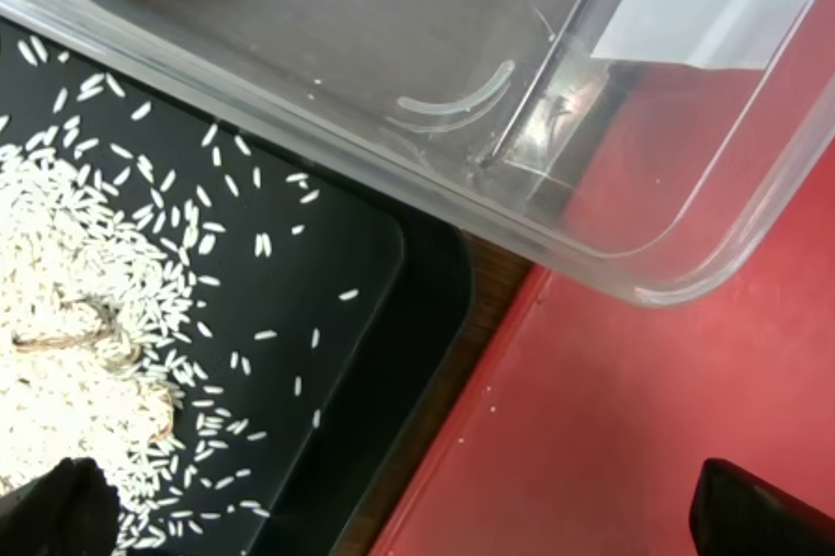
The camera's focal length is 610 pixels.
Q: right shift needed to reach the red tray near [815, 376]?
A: Yes.
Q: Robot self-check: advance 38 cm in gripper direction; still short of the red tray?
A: No.
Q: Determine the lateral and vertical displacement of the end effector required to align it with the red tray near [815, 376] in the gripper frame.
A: Right: 18.5 cm; down: 8.6 cm.
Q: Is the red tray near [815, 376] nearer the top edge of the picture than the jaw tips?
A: Yes.
